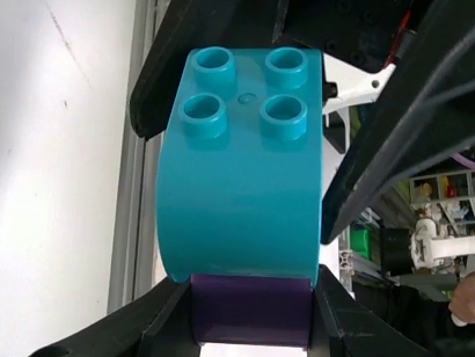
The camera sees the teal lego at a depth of 9 centimeters.
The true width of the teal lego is 3 centimeters.
